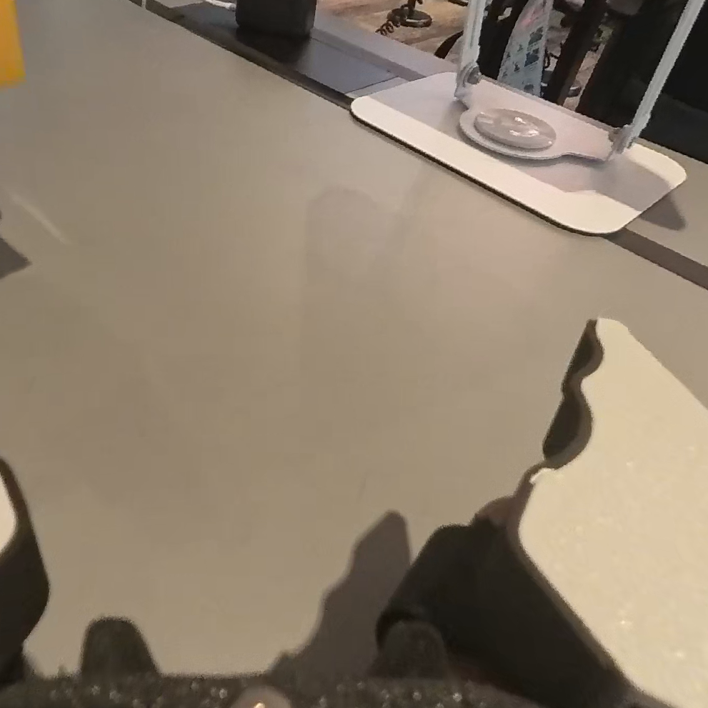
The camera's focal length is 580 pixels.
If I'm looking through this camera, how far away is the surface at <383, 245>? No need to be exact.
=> Approximately 34 centimetres.
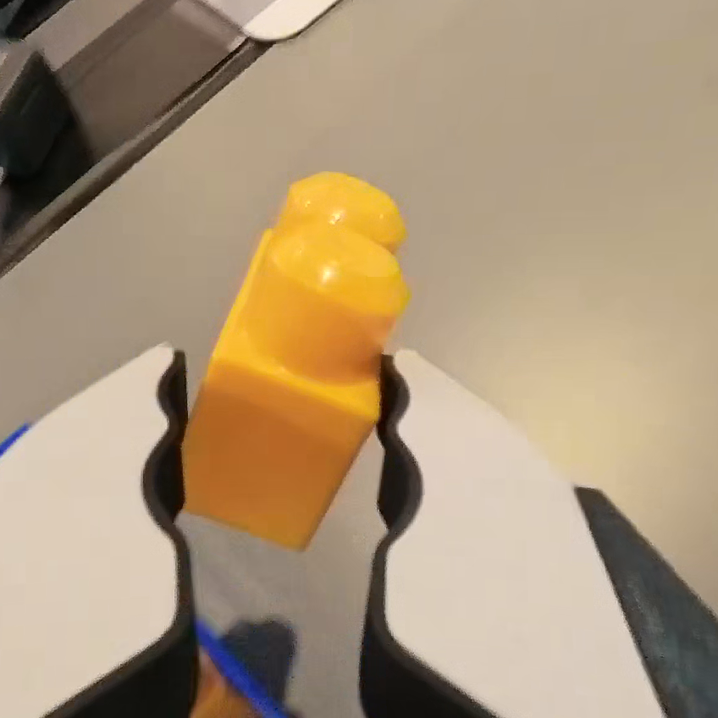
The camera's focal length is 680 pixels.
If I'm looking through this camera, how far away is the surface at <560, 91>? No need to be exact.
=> Approximately 49 centimetres.
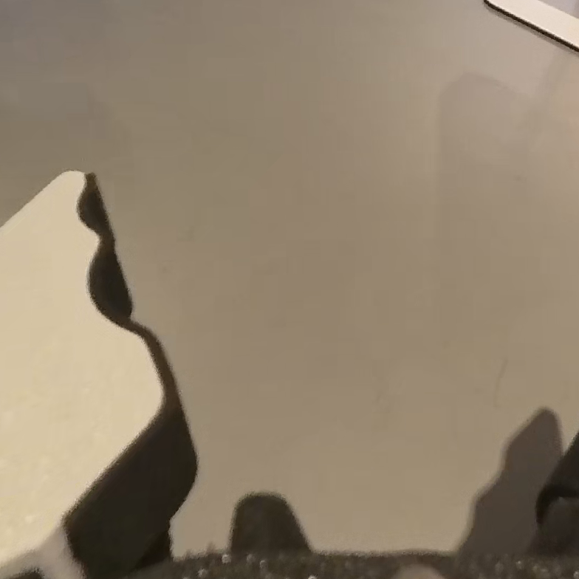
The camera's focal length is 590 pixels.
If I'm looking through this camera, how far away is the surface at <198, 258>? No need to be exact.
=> Approximately 28 centimetres.
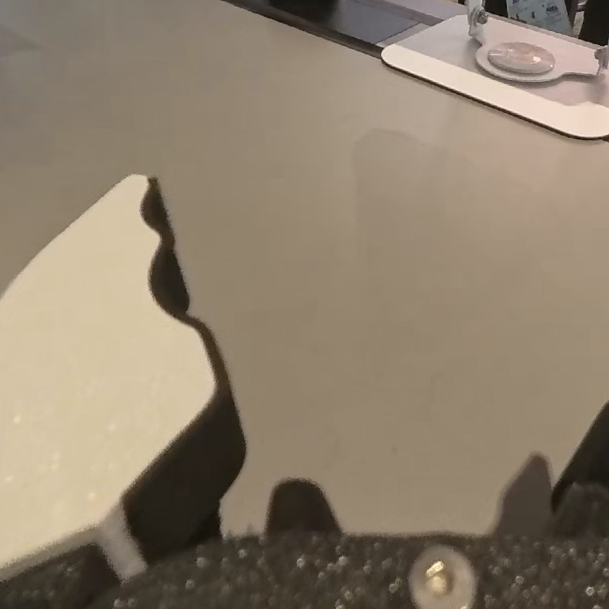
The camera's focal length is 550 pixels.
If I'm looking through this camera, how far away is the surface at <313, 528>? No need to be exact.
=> Approximately 7 centimetres.
